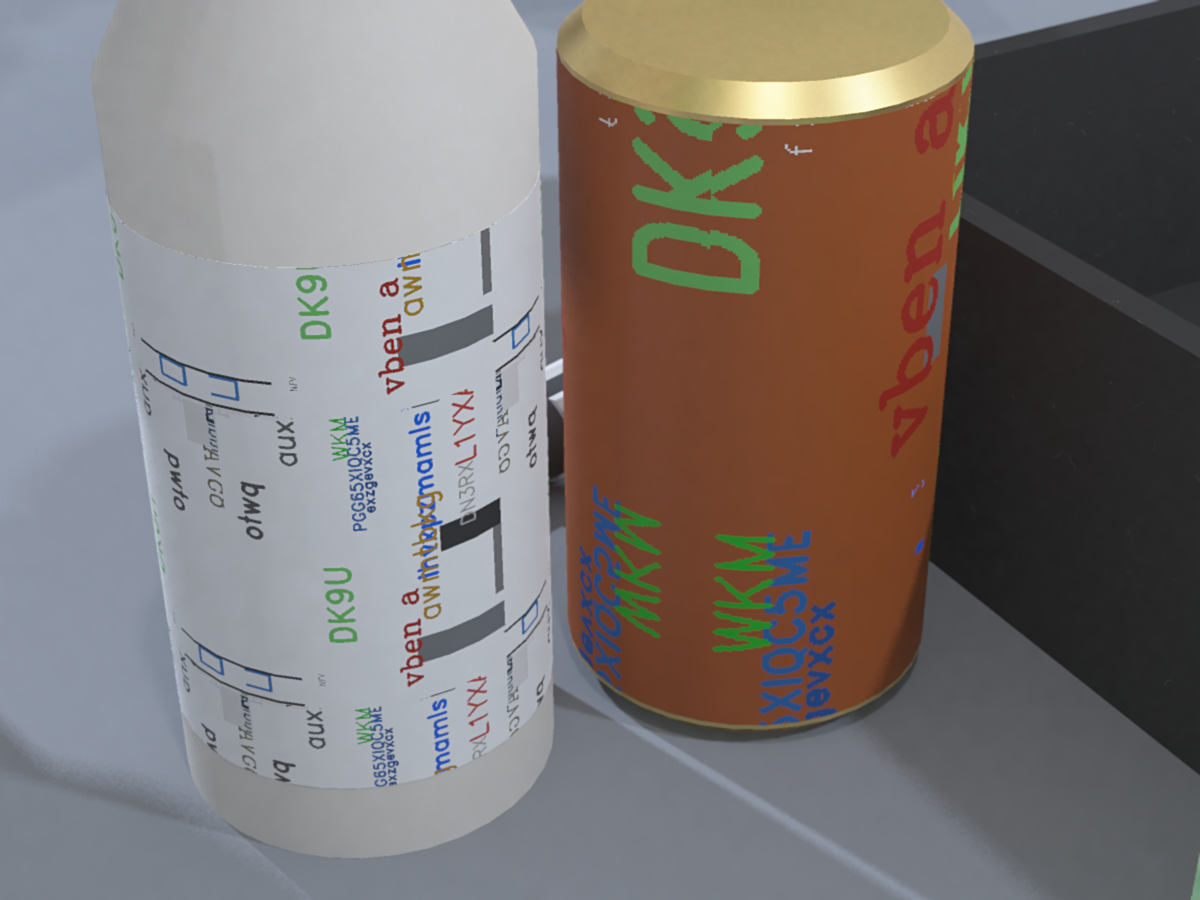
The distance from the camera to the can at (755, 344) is 329 mm.
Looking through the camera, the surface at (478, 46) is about 294 mm away.
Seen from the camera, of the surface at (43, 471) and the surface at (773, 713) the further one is the surface at (43, 471).
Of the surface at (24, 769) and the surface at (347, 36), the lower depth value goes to the surface at (347, 36).
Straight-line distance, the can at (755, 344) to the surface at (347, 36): 84 mm.
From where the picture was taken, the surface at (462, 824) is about 352 mm away.
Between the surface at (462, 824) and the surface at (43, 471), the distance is 149 mm.
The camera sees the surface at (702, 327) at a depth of 330 mm.
